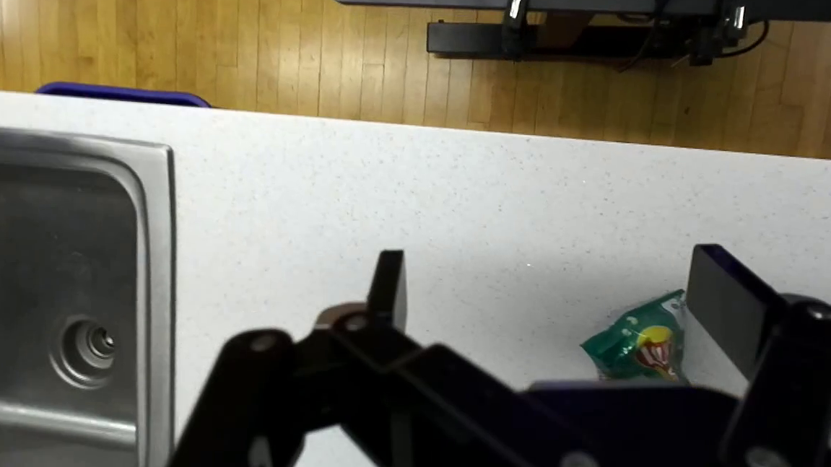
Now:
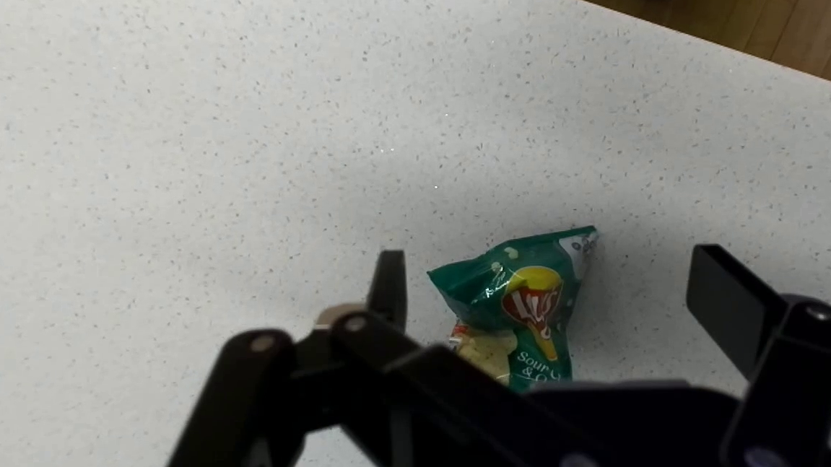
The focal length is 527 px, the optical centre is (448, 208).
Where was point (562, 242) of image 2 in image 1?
[663, 305]
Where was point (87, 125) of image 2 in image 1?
[319, 288]
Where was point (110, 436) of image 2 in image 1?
out of view
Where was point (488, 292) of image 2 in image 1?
[625, 350]
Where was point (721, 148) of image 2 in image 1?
[759, 217]
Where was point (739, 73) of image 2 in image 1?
[757, 167]
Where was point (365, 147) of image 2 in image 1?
[509, 266]
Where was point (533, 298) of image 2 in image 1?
[657, 349]
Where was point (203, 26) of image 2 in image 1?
[389, 210]
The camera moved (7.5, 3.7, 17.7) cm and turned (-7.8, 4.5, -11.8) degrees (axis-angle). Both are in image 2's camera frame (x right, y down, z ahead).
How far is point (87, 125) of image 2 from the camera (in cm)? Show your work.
In image 1: (319, 288)
Lens distortion: small
Without the rotation = (319, 288) rotated by (7.8, -4.5, 11.8) degrees = (269, 184)
Disparity in x = 269 − 87 = 182 px
Pixels from centre = 269 − 448 = -179 px
Depth = (focal length × move right − pixels from centre × move ahead) / disparity = (527 × 7.5 − (-179) × 17.7) / 182 = (3952.5 − (-3168.3)) / 182 = 7120.8 / 182 = 39.1 cm
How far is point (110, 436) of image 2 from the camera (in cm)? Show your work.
In image 1: out of view, so can't triangulate
Depth ≈ 46.3 cm
